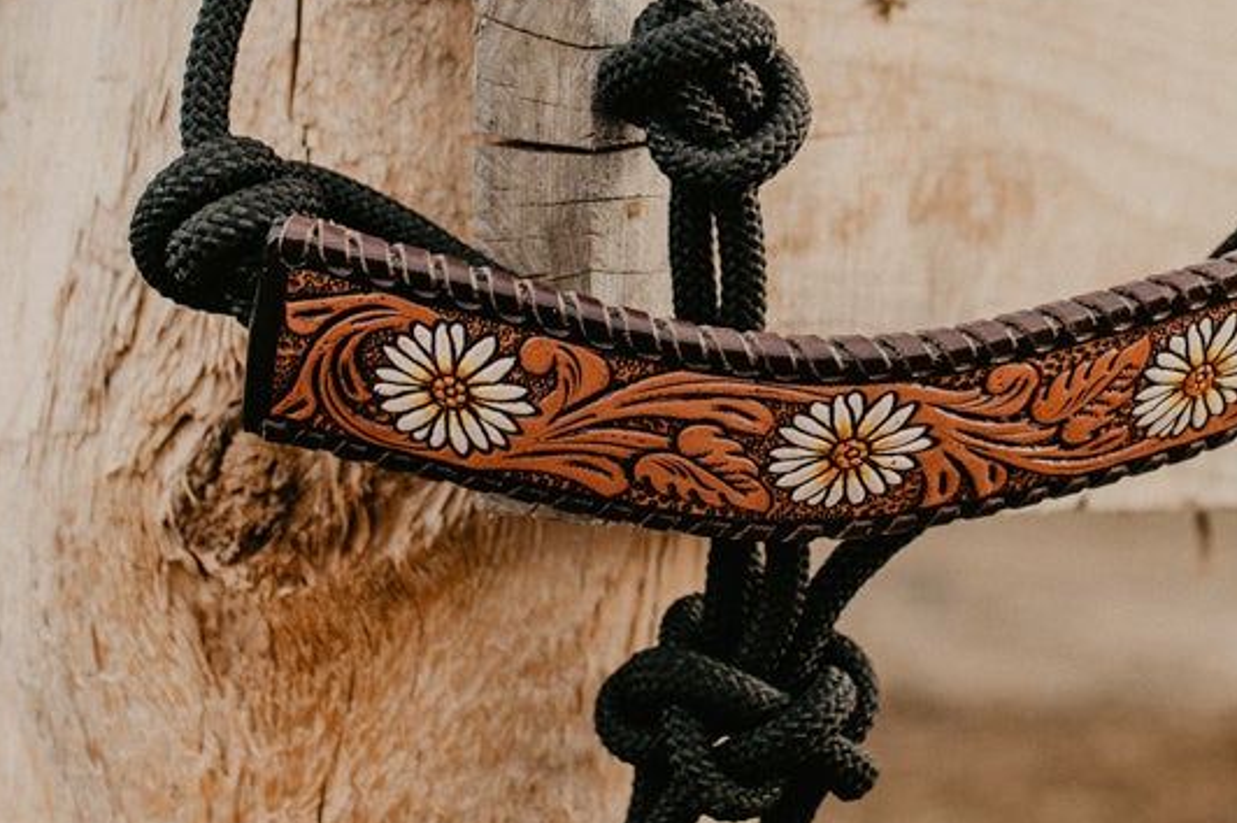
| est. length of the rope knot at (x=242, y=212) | 3 in. |
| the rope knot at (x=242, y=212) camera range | 26 in. |
